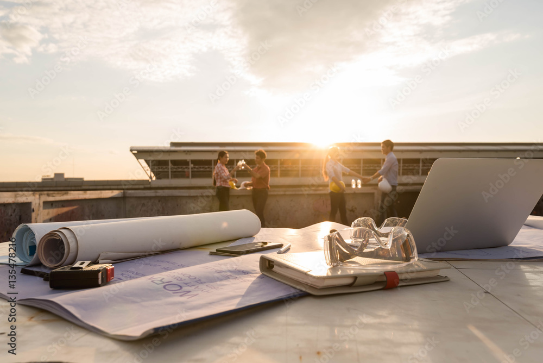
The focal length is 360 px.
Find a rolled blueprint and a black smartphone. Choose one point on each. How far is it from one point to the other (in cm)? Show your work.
Rolled blueprint: pixel (143, 237), depth ≈ 72.2 cm
Black smartphone: pixel (250, 248), depth ≈ 74.4 cm
Difference in the image plane ≈ 21.2 cm
Depth difference = 74.4 − 72.2 = 2.2 cm
Straight-line distance = √(difference in the image plane² + depth difference²) = √(21.2² + 2.2²) = 21.3 cm
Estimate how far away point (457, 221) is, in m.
0.744
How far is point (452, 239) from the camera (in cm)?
76.4
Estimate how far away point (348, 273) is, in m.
0.533
